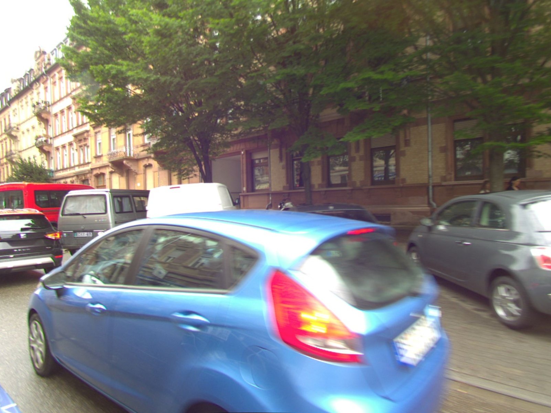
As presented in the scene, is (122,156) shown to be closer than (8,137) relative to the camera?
Yes

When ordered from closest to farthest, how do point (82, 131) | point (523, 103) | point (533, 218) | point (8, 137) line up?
point (533, 218) < point (523, 103) < point (82, 131) < point (8, 137)

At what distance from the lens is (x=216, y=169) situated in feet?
69.0

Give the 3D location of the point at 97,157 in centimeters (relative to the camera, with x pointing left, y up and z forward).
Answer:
(1588, 428, 2962)

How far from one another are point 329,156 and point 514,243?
18.5 feet

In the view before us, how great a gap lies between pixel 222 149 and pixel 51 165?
31303mm

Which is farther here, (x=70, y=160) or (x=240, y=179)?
(x=70, y=160)

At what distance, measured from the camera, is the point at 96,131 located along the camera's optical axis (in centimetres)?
2967

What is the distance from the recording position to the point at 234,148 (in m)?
18.8

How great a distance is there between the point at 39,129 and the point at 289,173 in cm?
3773

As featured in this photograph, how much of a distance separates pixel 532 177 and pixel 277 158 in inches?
386

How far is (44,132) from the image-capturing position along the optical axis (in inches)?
1499

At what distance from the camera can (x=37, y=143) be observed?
39609mm

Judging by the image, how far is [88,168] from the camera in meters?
30.8

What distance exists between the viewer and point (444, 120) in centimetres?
1241

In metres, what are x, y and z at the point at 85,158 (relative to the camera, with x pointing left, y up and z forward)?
(18.18, 4.43, 31.70)

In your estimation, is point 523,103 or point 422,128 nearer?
point 523,103

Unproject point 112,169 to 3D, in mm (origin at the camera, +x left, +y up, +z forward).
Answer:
(12885, 2820, 26386)

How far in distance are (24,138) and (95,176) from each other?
21721 millimetres

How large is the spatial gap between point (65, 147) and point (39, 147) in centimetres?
498

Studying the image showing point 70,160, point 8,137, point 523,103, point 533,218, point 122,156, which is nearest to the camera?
point 533,218

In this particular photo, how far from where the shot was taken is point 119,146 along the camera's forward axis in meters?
27.1

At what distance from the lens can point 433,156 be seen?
41.6ft
